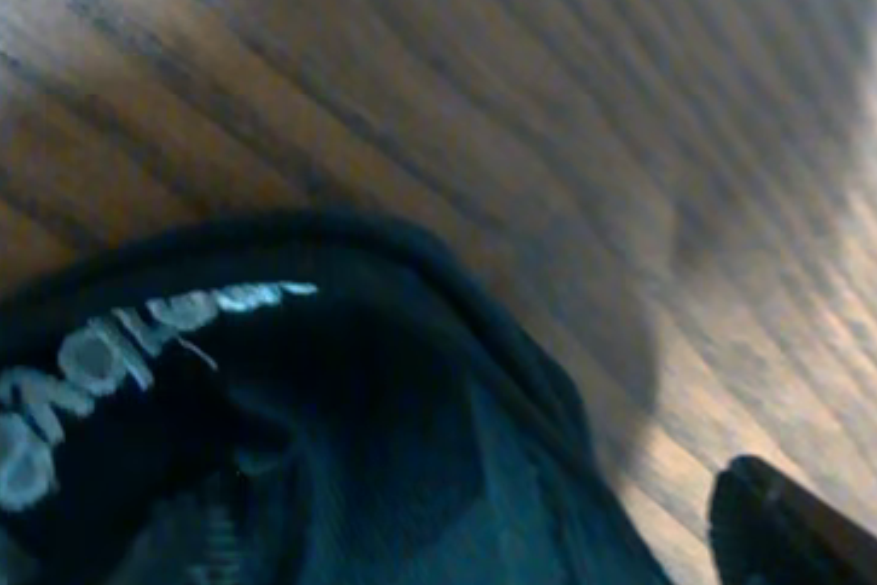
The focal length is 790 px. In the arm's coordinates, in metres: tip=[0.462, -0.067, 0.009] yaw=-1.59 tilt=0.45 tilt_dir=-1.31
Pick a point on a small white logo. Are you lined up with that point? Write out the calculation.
Small white logo: at (13, 446)
Where the gripper would land: (437, 452)
Offset right in the picture ≈ -0.047 m
Offset up in the picture ≈ 0.013 m
Picture right, in the arm's axes = (cos(yaw), sin(yaw)) = (cos(-1.59), sin(-1.59)) = (-0.019, -1.000)
Picture up, in the arm's axes = (-sin(yaw), cos(yaw)) = (1.000, -0.019)
Move = offset right × picture right + offset up × picture up = -0.047 × (-0.019, -1.000) + 0.013 × (1.000, -0.019) = (0.014, 0.047) m
Target = tip + move = (0.462, -0.067) + (0.014, 0.047) = (0.476, -0.020) m
Length of the move = √(0.014² + 0.047²) = 0.049 m
Lined up (within 0.02 m)? 0.049 ≥ 0.02, so no
